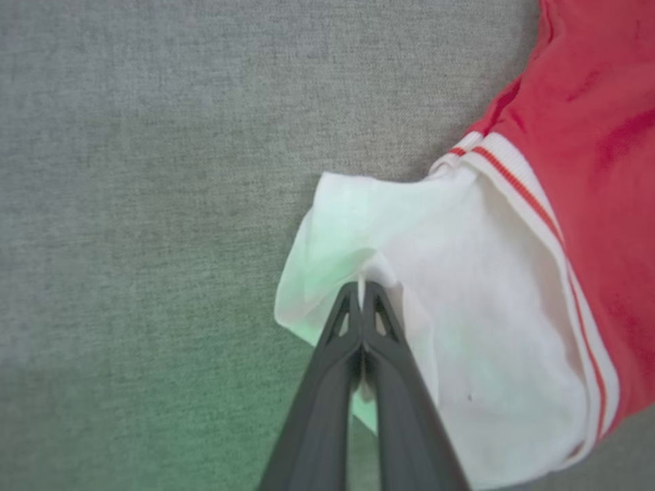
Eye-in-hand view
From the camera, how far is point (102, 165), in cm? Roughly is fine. 11cm
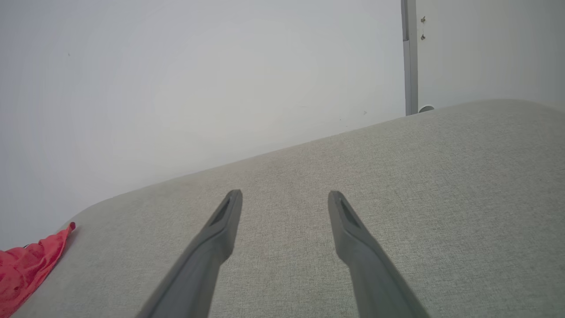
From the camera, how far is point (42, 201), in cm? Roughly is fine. 77cm
